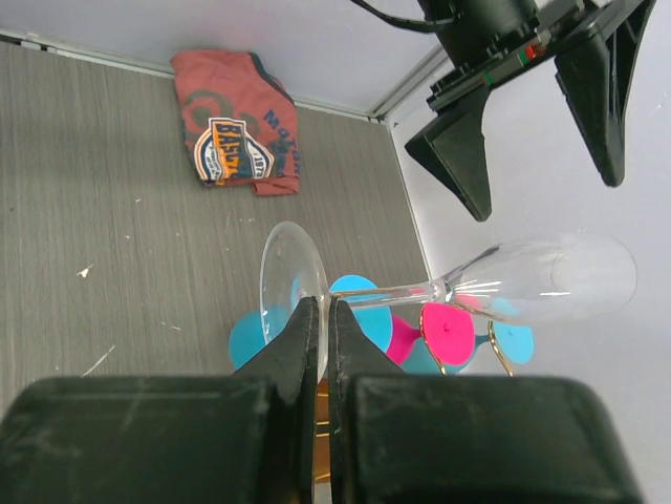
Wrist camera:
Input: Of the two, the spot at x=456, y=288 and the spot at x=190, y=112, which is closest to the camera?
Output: The spot at x=456, y=288.
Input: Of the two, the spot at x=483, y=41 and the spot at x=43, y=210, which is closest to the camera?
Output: The spot at x=483, y=41.
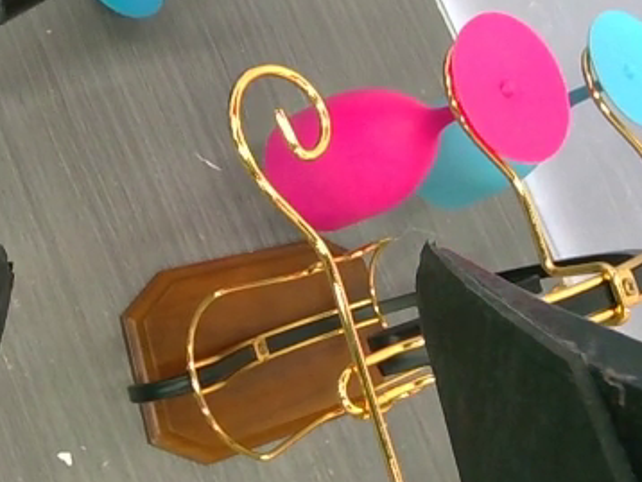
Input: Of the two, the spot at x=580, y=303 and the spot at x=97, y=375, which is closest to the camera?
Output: The spot at x=580, y=303.
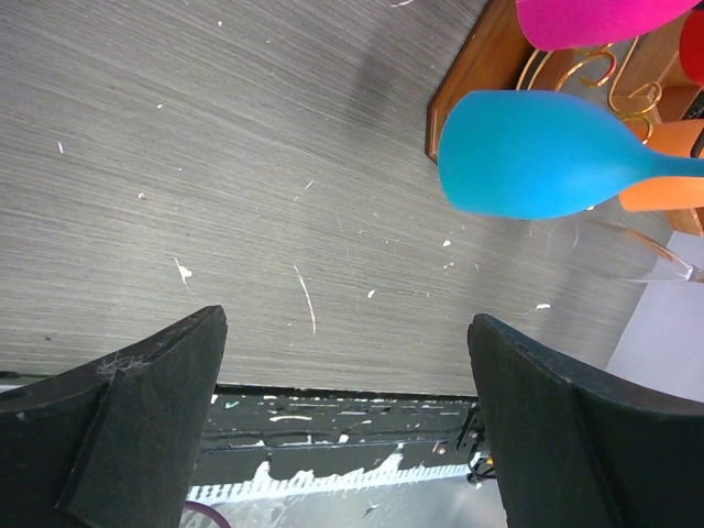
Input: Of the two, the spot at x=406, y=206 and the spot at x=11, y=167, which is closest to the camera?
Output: The spot at x=11, y=167.
